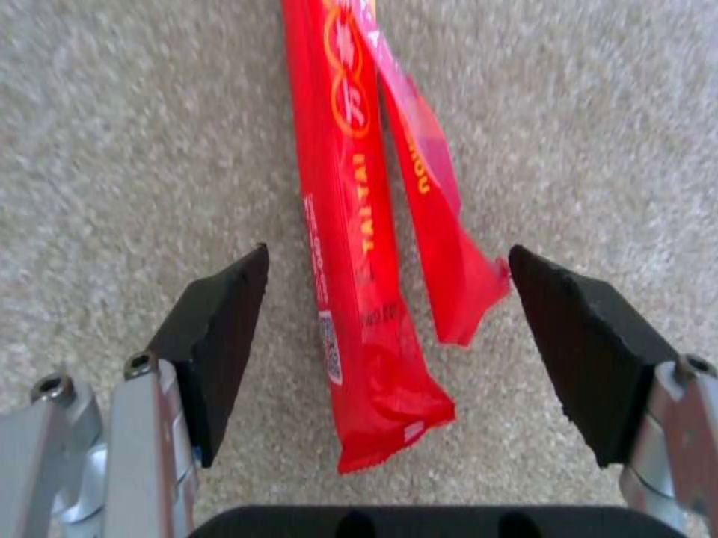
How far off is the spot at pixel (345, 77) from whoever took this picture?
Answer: 0.138 m
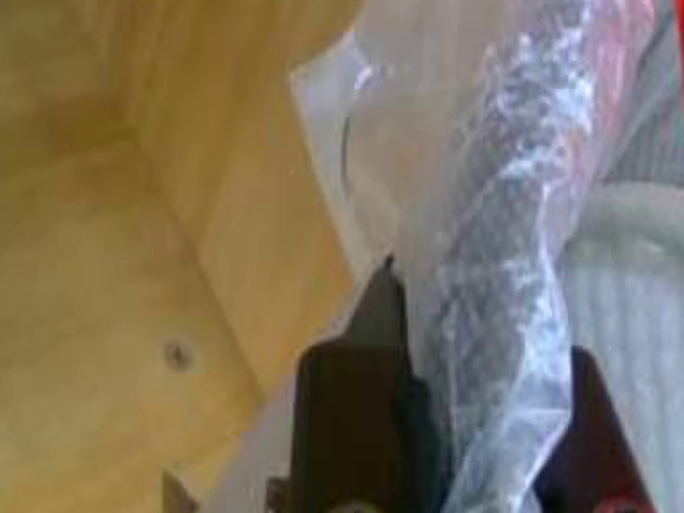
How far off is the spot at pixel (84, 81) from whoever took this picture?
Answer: 0.476 m
